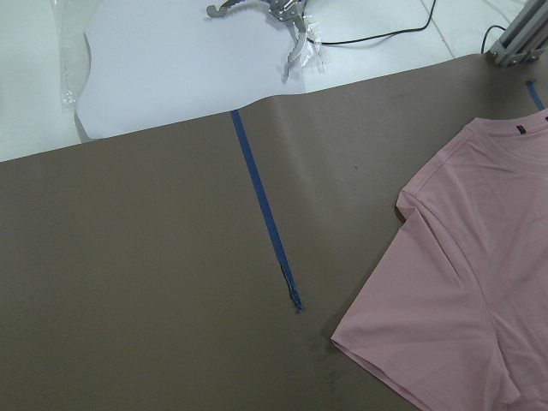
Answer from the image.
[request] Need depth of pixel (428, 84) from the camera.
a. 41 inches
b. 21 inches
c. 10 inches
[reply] b
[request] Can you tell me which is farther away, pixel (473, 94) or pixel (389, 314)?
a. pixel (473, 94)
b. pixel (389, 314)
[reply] a
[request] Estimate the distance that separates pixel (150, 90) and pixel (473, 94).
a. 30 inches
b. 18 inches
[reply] b
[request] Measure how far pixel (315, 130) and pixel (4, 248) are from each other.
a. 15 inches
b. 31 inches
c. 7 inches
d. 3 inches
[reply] a
